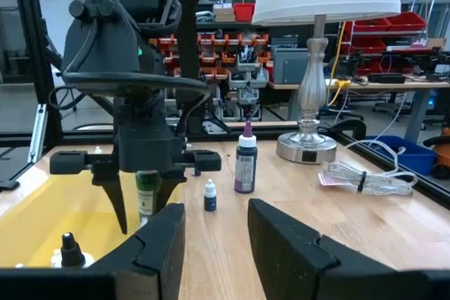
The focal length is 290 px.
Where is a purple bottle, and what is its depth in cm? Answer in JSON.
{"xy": [245, 157], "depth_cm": 46.0}
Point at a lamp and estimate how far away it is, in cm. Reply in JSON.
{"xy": [305, 147], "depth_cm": 59.3}
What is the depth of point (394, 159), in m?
0.535
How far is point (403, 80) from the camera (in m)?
2.264
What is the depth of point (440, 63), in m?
2.980
